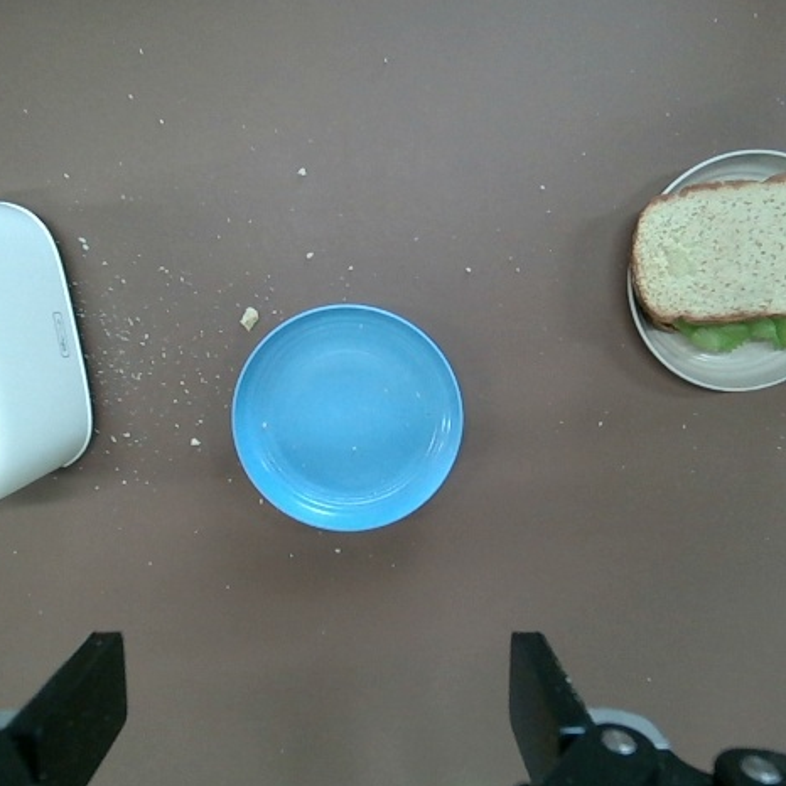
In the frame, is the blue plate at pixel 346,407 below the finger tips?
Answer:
No.
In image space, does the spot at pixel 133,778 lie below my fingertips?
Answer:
Yes.
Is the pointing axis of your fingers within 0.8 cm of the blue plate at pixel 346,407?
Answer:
No.
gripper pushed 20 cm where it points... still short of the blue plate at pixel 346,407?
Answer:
Yes.
